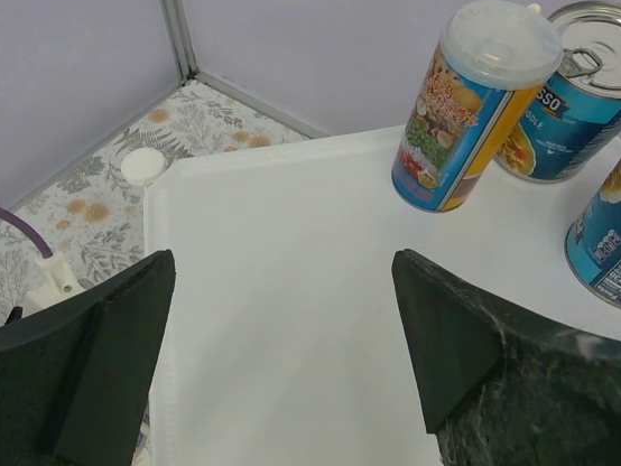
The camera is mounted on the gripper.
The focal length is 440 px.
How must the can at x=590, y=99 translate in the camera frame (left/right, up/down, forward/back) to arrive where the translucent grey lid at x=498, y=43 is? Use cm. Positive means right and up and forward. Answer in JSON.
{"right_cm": -7.8, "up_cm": 2.1, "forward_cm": -3.9}
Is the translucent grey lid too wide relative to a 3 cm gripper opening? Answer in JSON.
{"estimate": true}
